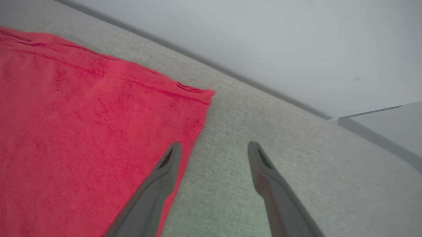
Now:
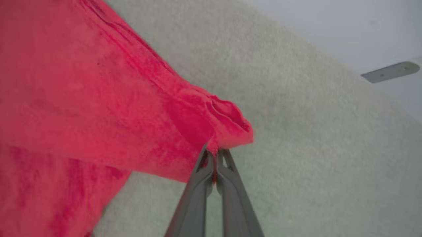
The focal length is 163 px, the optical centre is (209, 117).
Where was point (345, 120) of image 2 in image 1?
[343, 185]
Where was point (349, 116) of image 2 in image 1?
[347, 179]
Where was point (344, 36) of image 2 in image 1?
[329, 88]
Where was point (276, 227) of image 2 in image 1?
out of view
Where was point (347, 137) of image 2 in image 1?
[347, 202]
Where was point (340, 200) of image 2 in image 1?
out of view
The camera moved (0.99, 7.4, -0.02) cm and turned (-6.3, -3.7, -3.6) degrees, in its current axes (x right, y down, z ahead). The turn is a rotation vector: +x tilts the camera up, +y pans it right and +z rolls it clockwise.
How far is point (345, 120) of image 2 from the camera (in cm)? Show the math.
Match in image 1: (343, 185)
Lens distortion: too large to triangulate
Depth ≈ 20.5 cm
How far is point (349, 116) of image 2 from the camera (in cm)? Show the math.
Match in image 1: (347, 179)
Lens distortion: too large to triangulate
Depth ≈ 20.6 cm
